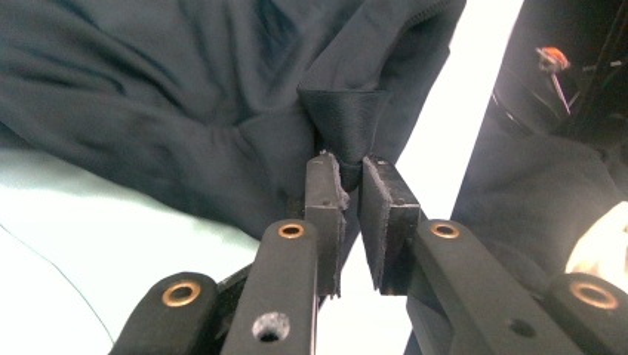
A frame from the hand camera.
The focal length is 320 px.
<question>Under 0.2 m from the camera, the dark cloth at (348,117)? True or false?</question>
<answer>True</answer>
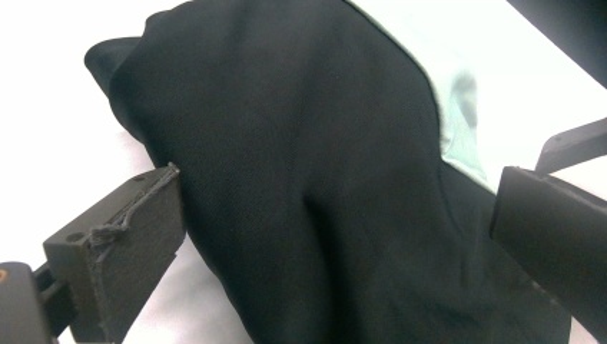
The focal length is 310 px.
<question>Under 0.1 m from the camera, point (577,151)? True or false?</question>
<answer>False</answer>
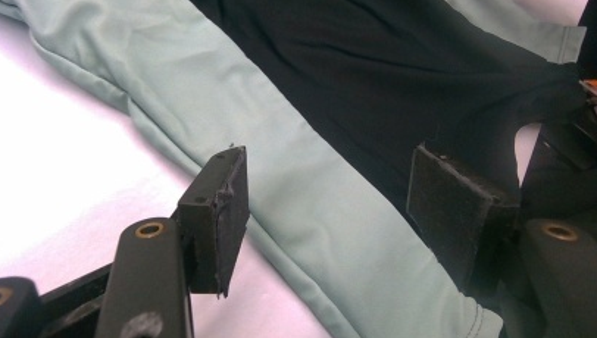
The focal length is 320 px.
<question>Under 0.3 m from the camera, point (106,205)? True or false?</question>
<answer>True</answer>
